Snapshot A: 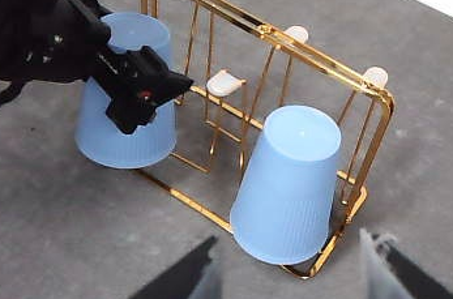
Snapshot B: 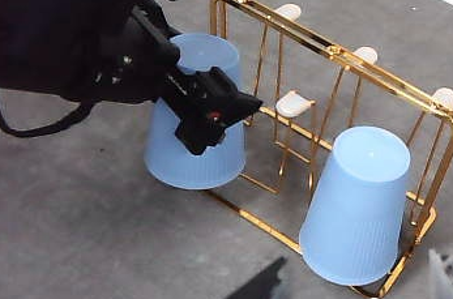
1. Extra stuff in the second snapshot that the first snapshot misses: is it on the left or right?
Left
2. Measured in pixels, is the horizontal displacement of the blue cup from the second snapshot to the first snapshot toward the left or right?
Left
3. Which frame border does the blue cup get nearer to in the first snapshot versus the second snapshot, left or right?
Left
